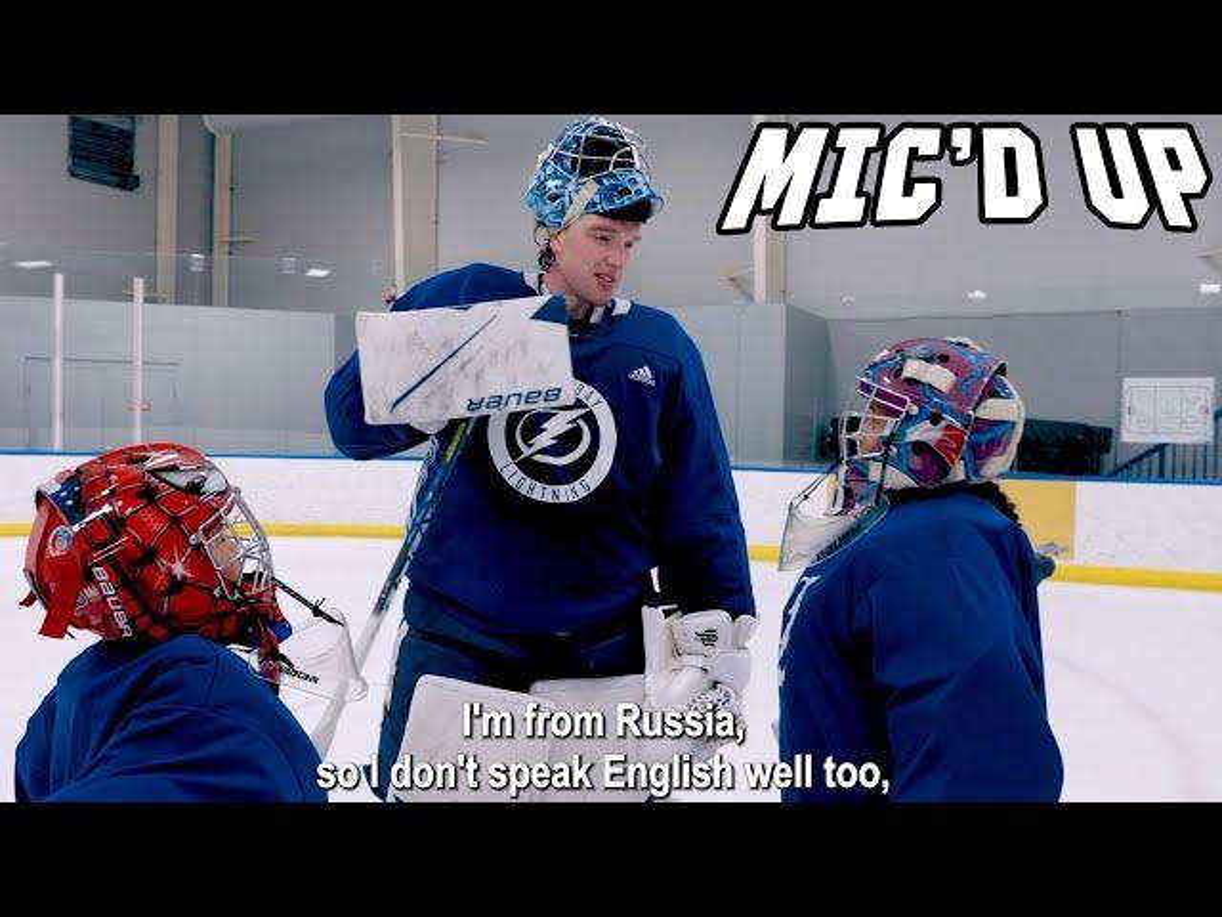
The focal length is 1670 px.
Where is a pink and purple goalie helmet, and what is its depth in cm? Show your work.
Pixel: (928, 421)
Endpoints: (839, 472), (1005, 377)
Size in pixels = √((1005 - 839)² + (472 - 377)²) = 191 px
Physical size ≈ 32.7 cm
Distance = focal length · physical size / size in pixels = 1670 · 32.7 / 191 = 285.9 cm
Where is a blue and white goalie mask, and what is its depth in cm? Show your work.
Pixel: (590, 174)
Endpoints: (526, 197), (644, 153)
Size in pixels = √((644 - 526)² + (197 - 153)²) = 126 px
Physical size ≈ 23.6 cm
Distance = focal length · physical size / size in pixels = 1670 · 23.6 / 126 = 312.8 cm
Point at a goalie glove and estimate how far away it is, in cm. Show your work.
Pixel: (695, 665)
Endpoints: (688, 614), (709, 757)
Size in pixels = √((709 - 688)² + (757 - 614)²) = 145 px
Physical size ≈ 28.9 cm
Distance = focal length · physical size / size in pixels = 1670 · 28.9 / 145 = 332.8 cm
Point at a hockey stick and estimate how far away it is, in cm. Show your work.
Pixel: (394, 577)
Endpoints: (317, 749), (470, 417)
Size in pixels = √((470 - 317)² + (749 - 417)²) = 366 px
Physical size ≈ 69.3 cm
Distance = focal length · physical size / size in pixels = 1670 · 69.3 / 366 = 316.2 cm
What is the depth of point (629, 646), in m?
3.237
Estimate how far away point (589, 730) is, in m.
3.159
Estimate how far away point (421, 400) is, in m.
2.964
